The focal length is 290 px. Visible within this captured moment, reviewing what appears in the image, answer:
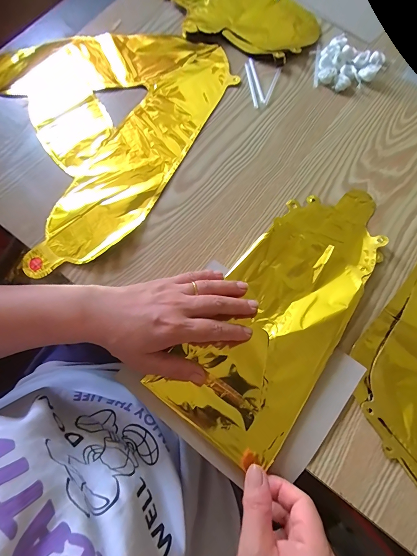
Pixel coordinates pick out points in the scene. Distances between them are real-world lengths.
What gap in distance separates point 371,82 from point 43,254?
50.3 cm

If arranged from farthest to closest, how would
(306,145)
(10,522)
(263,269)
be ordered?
(306,145), (263,269), (10,522)

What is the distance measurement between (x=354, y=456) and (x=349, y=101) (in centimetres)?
44.5

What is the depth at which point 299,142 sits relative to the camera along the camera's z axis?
0.391m

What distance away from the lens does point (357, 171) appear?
376mm

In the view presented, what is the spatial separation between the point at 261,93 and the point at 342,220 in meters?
0.224

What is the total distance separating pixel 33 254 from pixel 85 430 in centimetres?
20.0

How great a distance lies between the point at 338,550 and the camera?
853 mm

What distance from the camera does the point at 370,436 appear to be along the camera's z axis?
276mm

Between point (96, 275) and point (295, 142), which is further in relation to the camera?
point (295, 142)

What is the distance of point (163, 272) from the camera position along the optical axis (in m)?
0.332

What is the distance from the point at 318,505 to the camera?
3.095ft

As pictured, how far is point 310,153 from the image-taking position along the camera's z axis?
1.262 ft

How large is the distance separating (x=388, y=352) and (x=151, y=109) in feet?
1.392

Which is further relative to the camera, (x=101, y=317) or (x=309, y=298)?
(x=309, y=298)

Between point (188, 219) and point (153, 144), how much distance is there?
12.3cm

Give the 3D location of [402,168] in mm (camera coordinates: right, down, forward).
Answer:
(250, -142, 377)

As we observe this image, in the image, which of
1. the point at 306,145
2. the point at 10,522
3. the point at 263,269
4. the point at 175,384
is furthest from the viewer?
the point at 306,145

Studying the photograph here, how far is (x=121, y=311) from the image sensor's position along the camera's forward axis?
0.262 meters

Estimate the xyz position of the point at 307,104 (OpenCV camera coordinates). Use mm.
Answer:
(141, -246, 414)

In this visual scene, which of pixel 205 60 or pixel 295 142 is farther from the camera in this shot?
pixel 205 60

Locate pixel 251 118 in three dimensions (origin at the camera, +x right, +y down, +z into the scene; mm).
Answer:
(60, -223, 407)

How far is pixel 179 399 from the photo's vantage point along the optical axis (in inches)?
11.63
